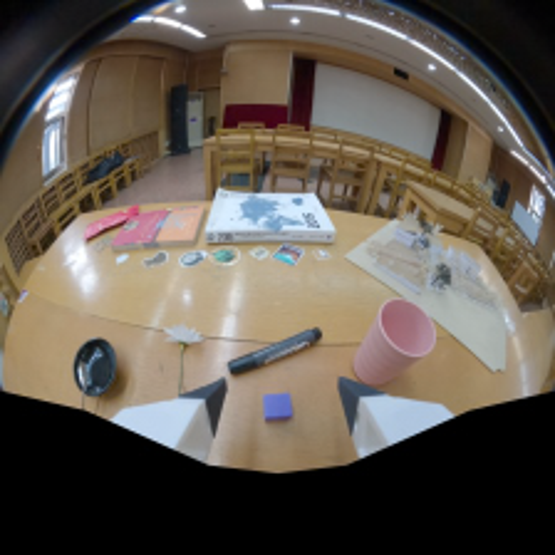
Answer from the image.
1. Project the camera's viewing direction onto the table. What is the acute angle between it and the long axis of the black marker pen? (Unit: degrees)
61
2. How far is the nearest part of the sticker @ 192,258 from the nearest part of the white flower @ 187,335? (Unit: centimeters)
15.4
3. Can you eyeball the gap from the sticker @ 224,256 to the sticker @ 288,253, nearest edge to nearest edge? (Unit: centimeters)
6.7
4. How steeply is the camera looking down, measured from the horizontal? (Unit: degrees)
44
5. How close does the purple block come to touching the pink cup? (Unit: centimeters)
9.6
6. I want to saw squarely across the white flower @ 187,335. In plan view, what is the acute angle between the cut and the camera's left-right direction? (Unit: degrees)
88
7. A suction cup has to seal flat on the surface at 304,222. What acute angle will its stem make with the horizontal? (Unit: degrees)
88
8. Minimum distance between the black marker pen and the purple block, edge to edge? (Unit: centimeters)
4.3
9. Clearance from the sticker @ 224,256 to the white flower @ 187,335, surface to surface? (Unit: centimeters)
16.0
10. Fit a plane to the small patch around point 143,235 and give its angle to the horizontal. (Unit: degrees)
1
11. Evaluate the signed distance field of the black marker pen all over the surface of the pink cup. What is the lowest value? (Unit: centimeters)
5.0
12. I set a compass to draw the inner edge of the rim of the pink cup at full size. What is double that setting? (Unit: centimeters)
7.6
